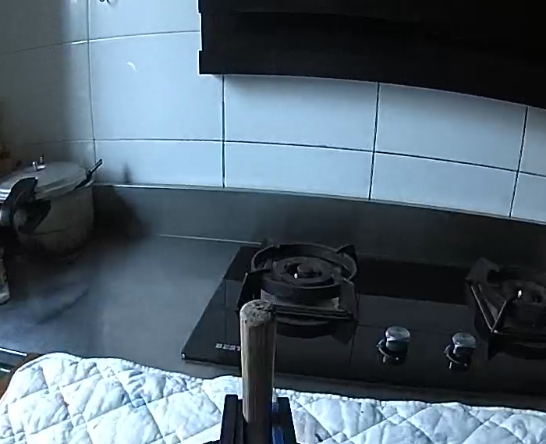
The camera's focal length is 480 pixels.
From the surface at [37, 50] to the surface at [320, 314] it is 928 millimeters.
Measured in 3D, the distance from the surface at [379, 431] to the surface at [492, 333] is 353 millimeters.
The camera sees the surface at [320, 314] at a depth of 785 millimeters.
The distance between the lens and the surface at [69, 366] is 608 millimeters.
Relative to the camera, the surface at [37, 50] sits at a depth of 1050 millimeters.
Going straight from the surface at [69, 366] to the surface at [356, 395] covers 403 millimeters.
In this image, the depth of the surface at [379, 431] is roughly 514 millimeters.
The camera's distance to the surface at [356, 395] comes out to 618 millimeters.
